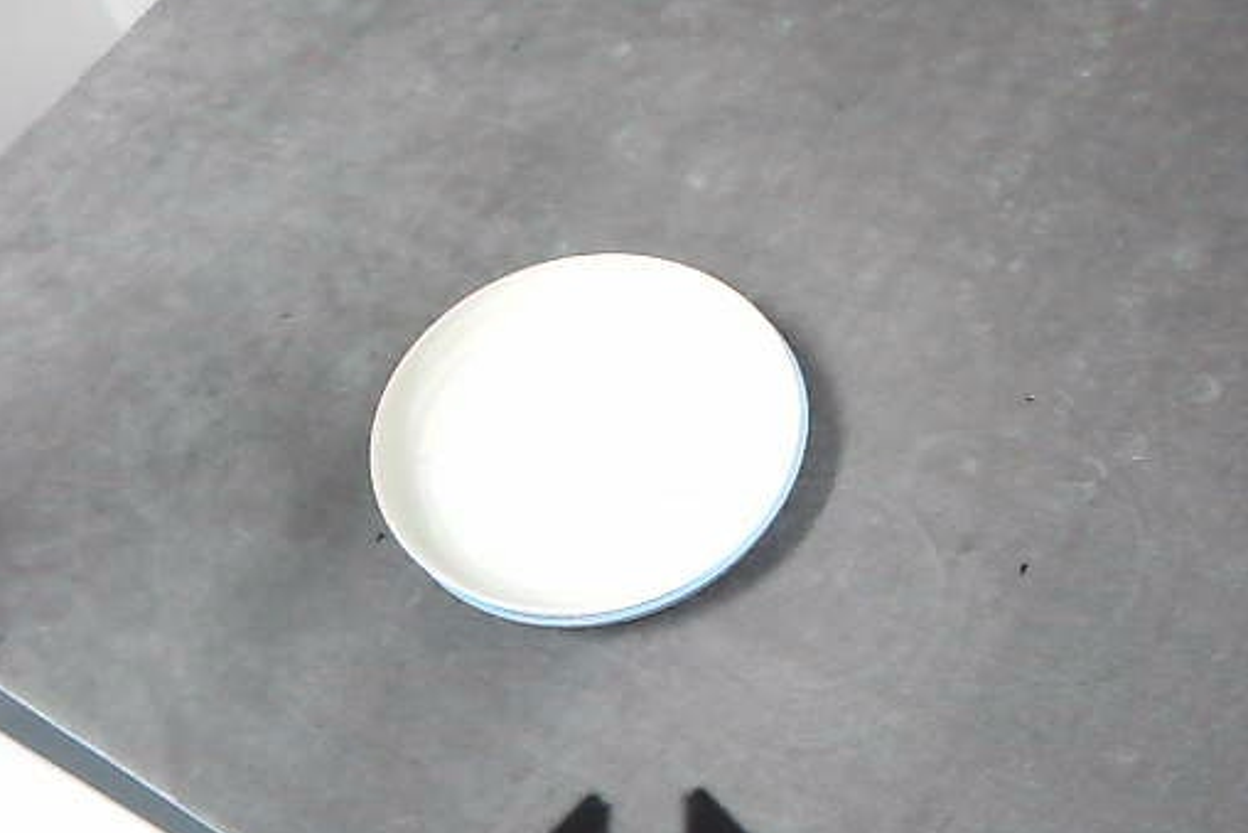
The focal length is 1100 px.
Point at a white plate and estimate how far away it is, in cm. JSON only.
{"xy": [590, 431], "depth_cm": 53.2}
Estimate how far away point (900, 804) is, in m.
0.422
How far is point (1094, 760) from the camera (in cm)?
41.4
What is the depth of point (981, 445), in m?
0.493
